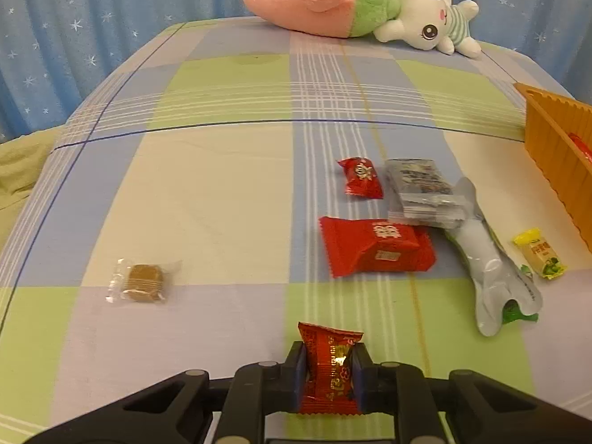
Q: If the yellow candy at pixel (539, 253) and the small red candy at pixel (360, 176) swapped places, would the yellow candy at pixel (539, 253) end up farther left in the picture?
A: Yes
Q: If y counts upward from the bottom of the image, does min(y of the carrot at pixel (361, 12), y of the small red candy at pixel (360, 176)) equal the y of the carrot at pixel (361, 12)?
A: No
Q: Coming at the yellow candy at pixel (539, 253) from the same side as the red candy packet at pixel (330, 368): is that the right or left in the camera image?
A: Left
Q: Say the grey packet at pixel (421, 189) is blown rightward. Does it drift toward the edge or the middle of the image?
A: The edge
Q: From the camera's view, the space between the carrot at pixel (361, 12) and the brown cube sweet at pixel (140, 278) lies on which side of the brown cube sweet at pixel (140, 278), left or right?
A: Right
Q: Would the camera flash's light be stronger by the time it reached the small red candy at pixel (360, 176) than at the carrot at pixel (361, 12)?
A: Yes
